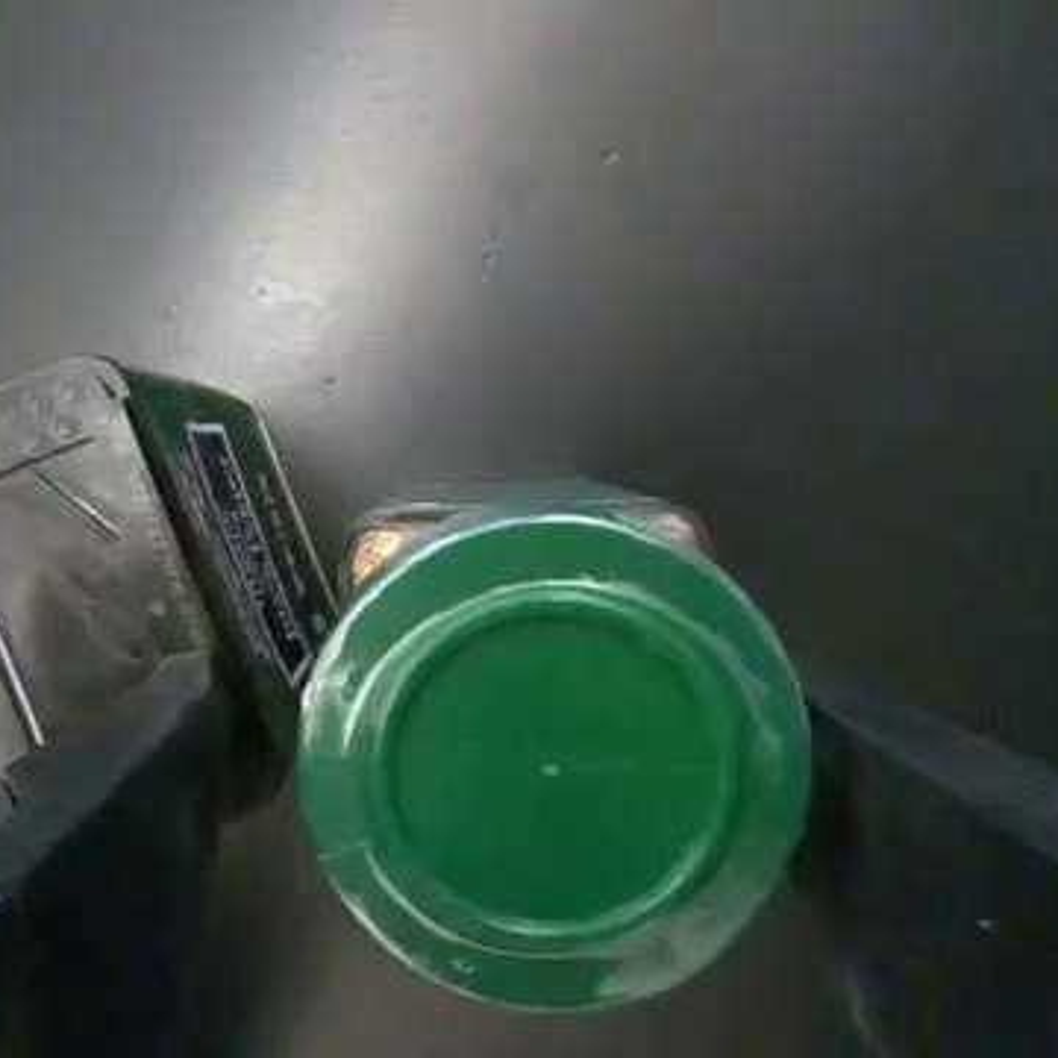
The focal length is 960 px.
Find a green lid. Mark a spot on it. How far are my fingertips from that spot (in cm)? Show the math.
Where the fingertips would meet: pixel (485, 704), depth ~ 11.0 cm
Green lid: pixel (553, 715), depth ~ 7.7 cm
Forward = object depth - fingertip depth = 7.7 - 11.0 = -3.3 cm
Right of the fingertips ~ 0.3 cm
Down from the fingertips ~ -0.5 cm
Distance = sqrt(forward**2 + right**2 + down**2) = sqrt((-3.3)**2 + 0.3**2 + (-0.5)**2) = 3.4 cm
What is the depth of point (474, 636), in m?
0.077
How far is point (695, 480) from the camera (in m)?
0.183
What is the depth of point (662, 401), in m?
0.182
